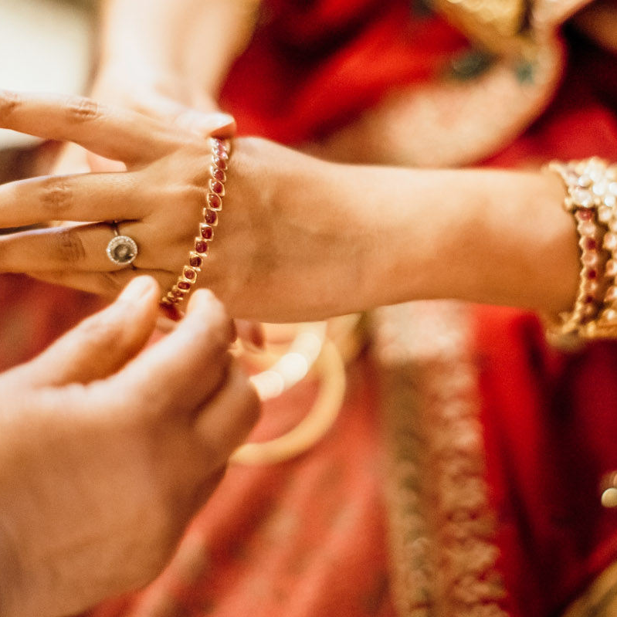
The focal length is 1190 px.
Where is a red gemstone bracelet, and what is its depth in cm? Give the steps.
Location: (204, 229)
Edges: (173, 319), (228, 140)
Apparent size = sqrt((228 - 173)**2 + (319 - 140)**2) = 187 px
Real size ~ 7.2 cm
Distance = focal length * real size / apparent size = 1190 * 7.2 / 187 = 45.8 cm
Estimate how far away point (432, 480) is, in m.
0.549
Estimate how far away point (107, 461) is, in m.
0.472
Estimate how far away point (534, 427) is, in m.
0.555
